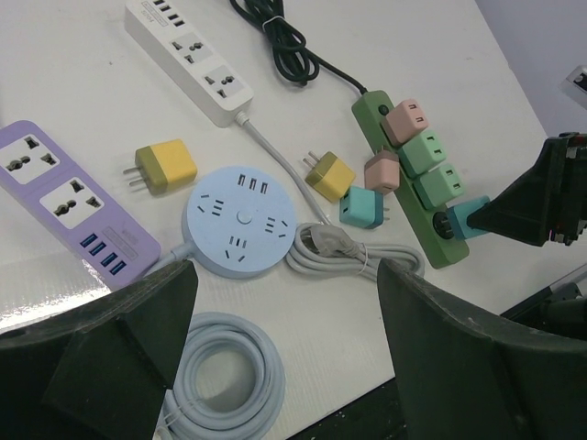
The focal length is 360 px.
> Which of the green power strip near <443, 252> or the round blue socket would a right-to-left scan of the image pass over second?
The round blue socket.
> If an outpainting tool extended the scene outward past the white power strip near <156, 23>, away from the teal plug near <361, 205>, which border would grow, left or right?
Left.
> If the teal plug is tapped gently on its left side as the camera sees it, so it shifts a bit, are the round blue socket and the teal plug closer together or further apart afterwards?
Further apart.
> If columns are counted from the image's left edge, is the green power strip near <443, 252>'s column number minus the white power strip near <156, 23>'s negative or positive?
Positive.
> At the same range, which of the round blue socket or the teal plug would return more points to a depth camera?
The round blue socket.
